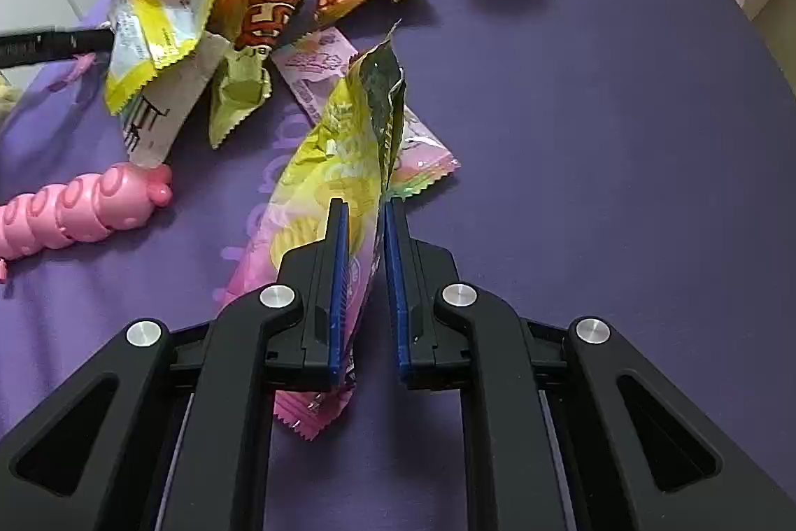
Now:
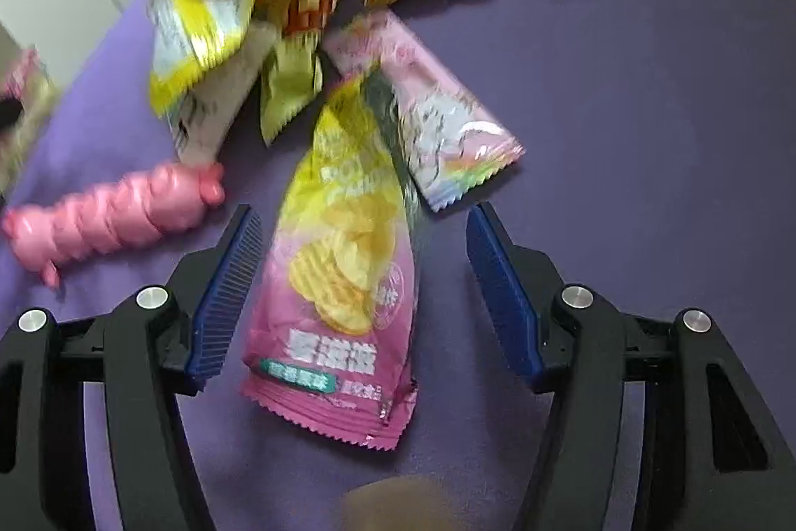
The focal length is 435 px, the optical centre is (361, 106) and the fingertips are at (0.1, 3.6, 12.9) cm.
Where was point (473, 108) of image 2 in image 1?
[412, 122]
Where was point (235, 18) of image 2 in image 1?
[191, 26]
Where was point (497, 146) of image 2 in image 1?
[434, 159]
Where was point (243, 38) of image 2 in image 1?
[198, 45]
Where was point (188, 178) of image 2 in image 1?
[137, 178]
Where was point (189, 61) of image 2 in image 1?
[145, 64]
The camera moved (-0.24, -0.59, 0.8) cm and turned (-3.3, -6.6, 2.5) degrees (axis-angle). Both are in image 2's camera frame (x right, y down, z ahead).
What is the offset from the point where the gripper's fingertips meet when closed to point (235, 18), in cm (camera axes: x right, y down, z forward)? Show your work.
Match in image 1: (191, 26)
Lens distortion: small
Without the rotation = (191, 26) rotated by (3.3, 6.6, -2.5) degrees = (241, 10)
Parallax in y = 10 - 18 = -8 px, too small to triangulate
Estimated depth ≈ 16.2 cm
Right of the camera ≈ -4.9 cm
Down from the camera ≈ -3.4 cm
From the fingertips = (right, down, depth) - fingertips = (-4.9, -3.4, 16.2) - (0.1, 3.6, 12.9) = (-5.0, -7.0, 3.3) cm
Between the fingers? no
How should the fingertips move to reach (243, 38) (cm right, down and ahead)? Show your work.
Match in image 1: (198, 45)
Lens distortion: too large to triangulate
Estimated depth ≈ 16.1 cm
Right of the camera ≈ -4.5 cm
Down from the camera ≈ -2.6 cm
From the fingertips = (right, down, depth) - fingertips = (-4.5, -2.6, 16.1) - (0.1, 3.6, 12.9) = (-4.6, -6.2, 3.2) cm
Between the fingers? no
